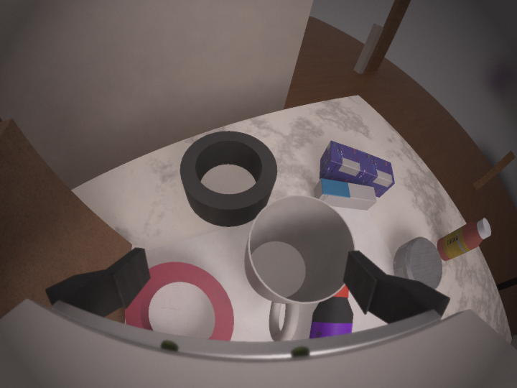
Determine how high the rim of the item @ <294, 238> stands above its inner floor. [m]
Around 0.10 m

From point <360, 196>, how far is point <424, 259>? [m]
Around 0.13 m

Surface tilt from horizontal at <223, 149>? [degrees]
Around 90 deg

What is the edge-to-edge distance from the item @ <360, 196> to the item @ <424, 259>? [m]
Around 0.08 m

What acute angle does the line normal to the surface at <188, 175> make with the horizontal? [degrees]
Around 90 deg

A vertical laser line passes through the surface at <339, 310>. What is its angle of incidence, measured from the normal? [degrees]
Around 25 deg

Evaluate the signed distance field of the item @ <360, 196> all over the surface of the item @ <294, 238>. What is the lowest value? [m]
Around 0.07 m

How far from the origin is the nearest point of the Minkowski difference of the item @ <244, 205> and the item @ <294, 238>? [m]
Around 0.03 m

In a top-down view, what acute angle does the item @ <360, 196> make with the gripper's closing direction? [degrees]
Around 4 deg

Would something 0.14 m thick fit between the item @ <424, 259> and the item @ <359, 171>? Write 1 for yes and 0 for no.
0

